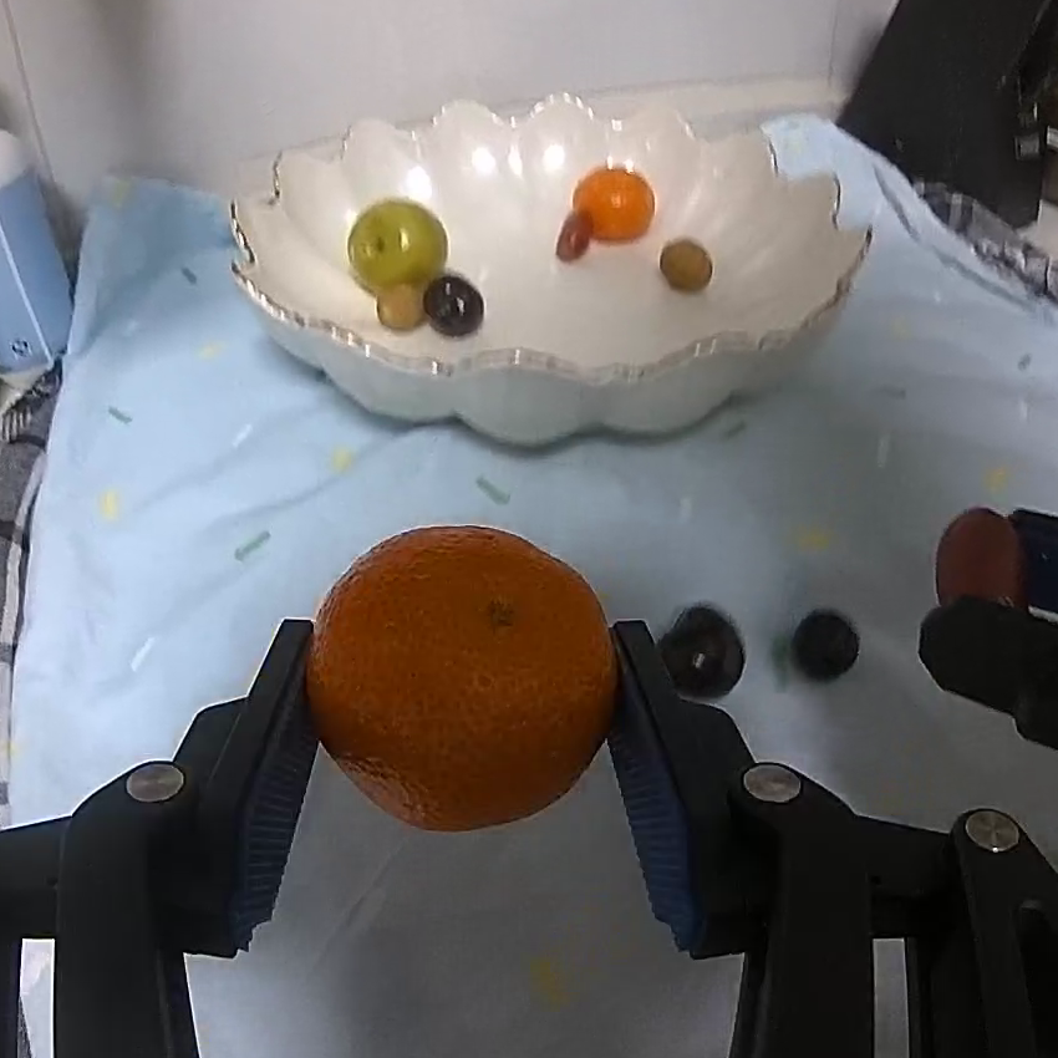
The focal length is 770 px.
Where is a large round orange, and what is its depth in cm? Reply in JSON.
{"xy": [459, 674], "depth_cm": 9.3}
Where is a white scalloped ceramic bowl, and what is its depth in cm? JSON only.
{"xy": [591, 342], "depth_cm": 34.0}
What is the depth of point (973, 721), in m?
0.187
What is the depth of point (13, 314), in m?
0.326
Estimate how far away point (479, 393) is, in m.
0.239
